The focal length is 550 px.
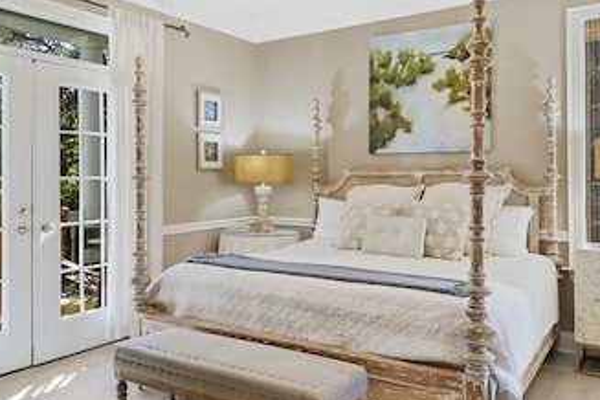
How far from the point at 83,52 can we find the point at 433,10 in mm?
2801

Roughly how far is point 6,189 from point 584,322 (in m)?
3.78

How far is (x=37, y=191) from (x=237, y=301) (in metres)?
1.69

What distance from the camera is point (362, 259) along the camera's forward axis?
358cm

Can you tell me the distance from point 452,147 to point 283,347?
2469 mm

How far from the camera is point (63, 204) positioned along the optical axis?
3804 millimetres

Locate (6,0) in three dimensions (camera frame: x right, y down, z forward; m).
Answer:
(-1.88, -1.27, 3.36)

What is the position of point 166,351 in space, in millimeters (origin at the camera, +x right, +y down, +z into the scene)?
(-623, 695, 2522)

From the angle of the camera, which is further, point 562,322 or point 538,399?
point 562,322

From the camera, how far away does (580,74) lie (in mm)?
4036

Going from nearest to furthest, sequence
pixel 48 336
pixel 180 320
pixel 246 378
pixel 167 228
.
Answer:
pixel 246 378
pixel 180 320
pixel 48 336
pixel 167 228

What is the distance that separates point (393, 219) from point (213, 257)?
1244mm

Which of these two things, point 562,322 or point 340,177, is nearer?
point 562,322

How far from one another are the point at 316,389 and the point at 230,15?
378cm

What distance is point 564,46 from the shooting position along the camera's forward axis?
13.4 ft

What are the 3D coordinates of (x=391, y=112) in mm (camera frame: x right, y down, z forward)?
(768, -749, 4742)

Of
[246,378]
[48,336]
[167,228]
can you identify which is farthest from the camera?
[167,228]

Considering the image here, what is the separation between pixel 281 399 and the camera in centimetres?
216

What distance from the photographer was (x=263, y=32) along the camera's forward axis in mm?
5355

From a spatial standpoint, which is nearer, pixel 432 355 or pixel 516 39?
pixel 432 355

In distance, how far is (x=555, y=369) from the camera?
376 centimetres

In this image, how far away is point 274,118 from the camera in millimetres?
5410

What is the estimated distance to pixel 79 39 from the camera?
3.94 m
